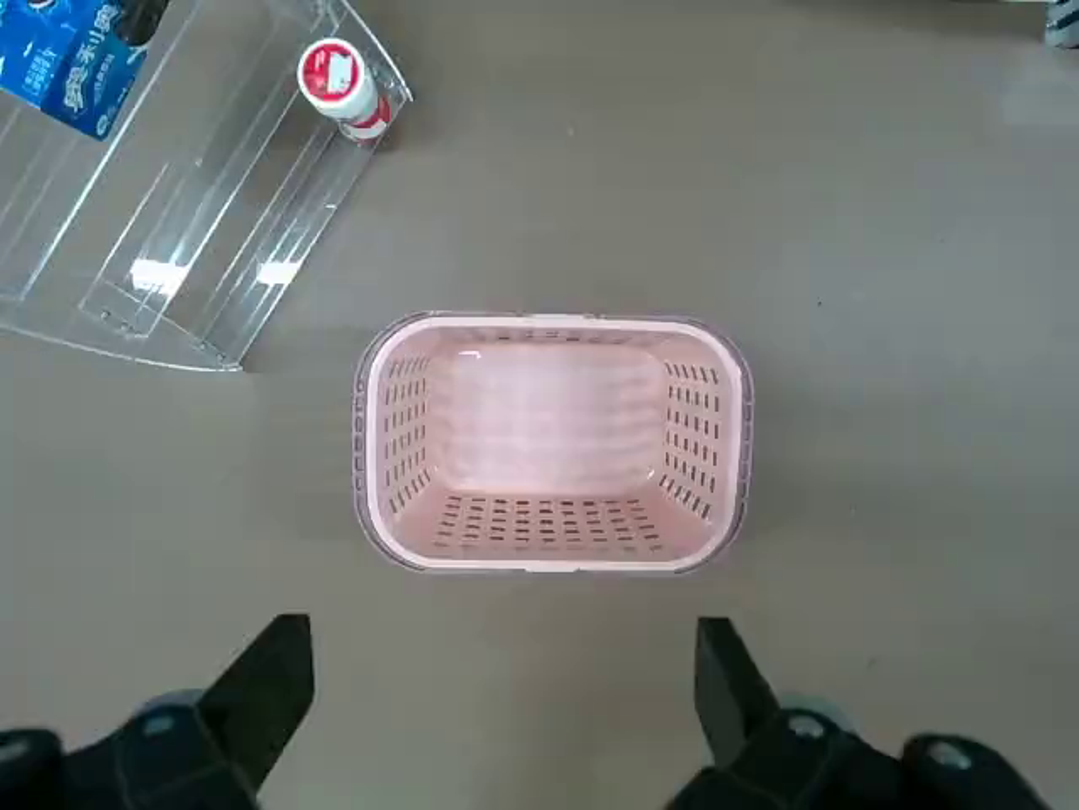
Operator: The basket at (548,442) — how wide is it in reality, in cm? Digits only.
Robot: 19.8
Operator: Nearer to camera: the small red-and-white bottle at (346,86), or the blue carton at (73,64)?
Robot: blue carton
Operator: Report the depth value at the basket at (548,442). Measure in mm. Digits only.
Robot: 667
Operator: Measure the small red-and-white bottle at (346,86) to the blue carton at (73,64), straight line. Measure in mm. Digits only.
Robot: 185
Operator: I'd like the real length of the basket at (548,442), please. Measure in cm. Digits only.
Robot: 30.1
